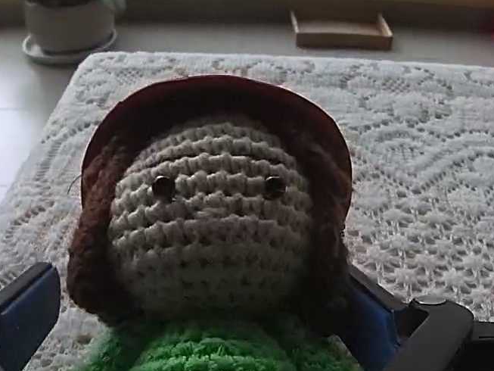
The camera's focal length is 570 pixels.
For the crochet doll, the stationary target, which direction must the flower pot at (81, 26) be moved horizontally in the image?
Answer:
right
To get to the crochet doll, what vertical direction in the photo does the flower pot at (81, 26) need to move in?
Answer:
down
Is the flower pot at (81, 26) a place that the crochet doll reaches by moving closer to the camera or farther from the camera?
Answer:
farther
